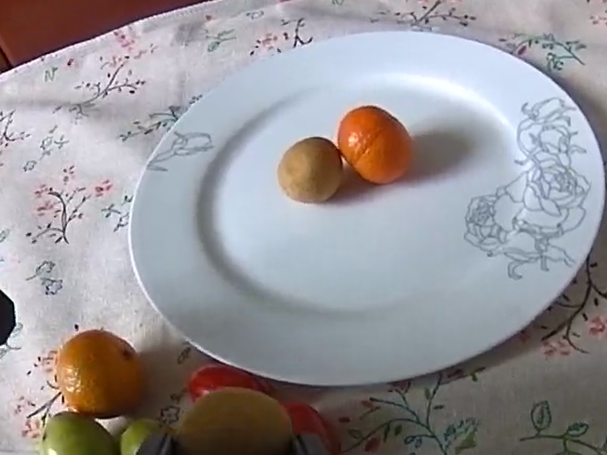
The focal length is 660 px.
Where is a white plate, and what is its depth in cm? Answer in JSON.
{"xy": [397, 282], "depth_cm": 23.9}
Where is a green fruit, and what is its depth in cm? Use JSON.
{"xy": [72, 441], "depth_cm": 21.8}
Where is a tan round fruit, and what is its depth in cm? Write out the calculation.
Location: (308, 170)
Edges: (277, 170), (343, 170)
Size in pixels = 343 - 277 = 66 px
Actual size: about 2.7 cm
Distance = focal length * actual size / size in pixels = 660 * 2.7 / 66 = 27.0 cm
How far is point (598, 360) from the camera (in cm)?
19.2
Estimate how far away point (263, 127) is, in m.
0.317
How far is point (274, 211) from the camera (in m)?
0.282
